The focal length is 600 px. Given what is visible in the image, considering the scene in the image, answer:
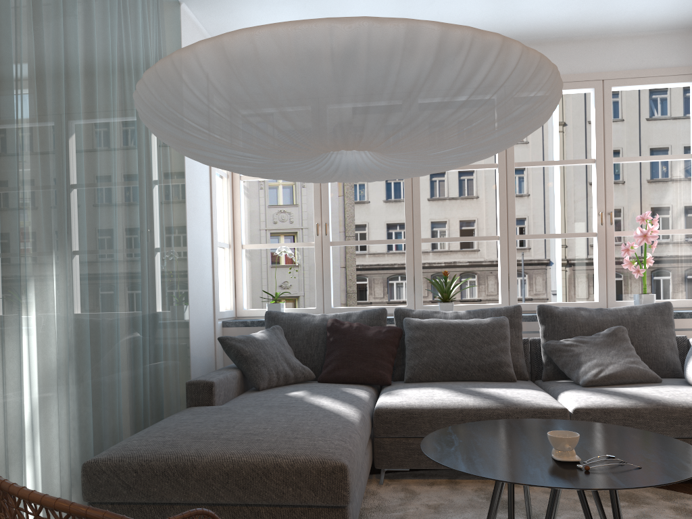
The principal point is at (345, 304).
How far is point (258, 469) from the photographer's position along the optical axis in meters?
2.05

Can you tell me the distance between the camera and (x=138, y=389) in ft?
9.81

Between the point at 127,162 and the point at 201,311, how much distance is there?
4.01ft

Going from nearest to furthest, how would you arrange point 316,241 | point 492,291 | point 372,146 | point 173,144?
1. point 372,146
2. point 173,144
3. point 316,241
4. point 492,291

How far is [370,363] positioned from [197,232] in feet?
4.61

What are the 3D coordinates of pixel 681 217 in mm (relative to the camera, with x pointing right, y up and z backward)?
(26575, 6905, -47332)

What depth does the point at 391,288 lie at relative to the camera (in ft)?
199

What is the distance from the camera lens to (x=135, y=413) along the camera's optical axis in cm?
296

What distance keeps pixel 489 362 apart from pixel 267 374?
1307 mm

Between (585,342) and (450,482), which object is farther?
(585,342)

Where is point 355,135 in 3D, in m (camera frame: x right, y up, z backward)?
(0.03, 0.51, -1.80)

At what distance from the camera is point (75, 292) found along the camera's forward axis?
246 centimetres

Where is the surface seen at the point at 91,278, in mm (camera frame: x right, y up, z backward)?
(-1100, 111, -2582)

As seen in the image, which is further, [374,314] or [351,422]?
[374,314]

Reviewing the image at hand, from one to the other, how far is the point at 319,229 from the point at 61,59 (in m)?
2.38

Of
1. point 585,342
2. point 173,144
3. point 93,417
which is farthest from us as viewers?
point 585,342

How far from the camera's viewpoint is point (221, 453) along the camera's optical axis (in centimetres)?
213

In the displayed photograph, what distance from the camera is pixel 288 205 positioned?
62.5 meters

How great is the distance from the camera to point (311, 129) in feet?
5.76

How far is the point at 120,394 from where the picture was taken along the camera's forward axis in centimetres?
281

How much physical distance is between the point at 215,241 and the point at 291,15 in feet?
5.13

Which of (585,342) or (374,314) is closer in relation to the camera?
(585,342)

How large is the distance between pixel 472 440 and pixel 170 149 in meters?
2.45
